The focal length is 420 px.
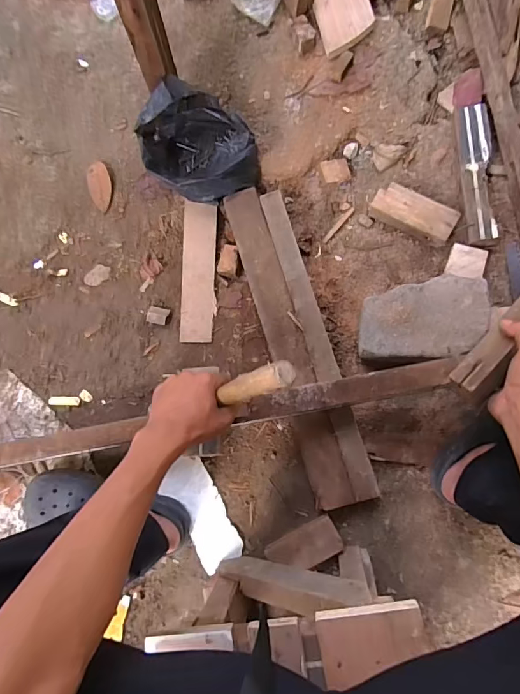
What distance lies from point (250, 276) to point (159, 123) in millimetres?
317

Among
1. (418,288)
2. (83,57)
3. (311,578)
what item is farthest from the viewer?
(83,57)

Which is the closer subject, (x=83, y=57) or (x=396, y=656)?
(x=396, y=656)

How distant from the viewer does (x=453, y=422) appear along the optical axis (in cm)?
71.7

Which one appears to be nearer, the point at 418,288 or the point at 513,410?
the point at 513,410

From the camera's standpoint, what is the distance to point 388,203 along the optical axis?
2.404 feet

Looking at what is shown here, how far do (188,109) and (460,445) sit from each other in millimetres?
727

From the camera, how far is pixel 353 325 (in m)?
0.745

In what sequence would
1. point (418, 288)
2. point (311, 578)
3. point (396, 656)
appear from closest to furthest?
point (396, 656) → point (311, 578) → point (418, 288)

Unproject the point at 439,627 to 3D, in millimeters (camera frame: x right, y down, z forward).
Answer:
(286, 446, 674)

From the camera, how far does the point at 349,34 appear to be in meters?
0.778

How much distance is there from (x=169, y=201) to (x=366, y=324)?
17.21 inches

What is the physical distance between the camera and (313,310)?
703mm

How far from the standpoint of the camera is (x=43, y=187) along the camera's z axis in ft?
2.699

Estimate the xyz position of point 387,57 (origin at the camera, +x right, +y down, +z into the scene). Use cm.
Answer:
(24.0, -54.6, 79.9)

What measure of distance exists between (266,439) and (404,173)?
1.781ft

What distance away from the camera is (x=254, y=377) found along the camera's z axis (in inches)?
17.57

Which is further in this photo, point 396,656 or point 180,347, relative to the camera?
point 180,347

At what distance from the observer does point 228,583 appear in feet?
2.128

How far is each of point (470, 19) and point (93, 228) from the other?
0.779m

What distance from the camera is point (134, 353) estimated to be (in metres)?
0.781

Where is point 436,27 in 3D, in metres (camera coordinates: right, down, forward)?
(0.338, -0.613, 0.811)

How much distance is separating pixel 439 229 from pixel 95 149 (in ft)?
2.166
